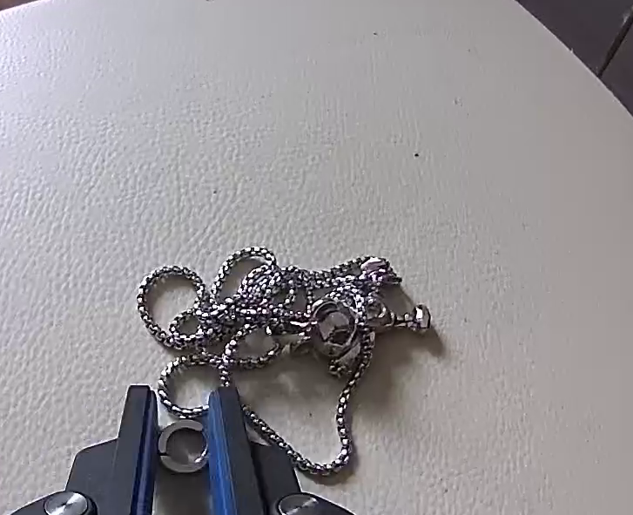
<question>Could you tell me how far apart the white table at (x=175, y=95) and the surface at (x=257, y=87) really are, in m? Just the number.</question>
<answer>0.030</answer>
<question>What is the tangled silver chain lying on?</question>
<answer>The chain is lying on a pale, textured surface.</answer>
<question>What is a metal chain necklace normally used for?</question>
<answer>Wearing as jewellery</answer>
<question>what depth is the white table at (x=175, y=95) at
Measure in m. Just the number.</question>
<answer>0.176</answer>
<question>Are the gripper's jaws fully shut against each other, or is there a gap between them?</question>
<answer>Open, with a gap</answer>
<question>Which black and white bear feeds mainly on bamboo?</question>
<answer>The giant panda</answer>
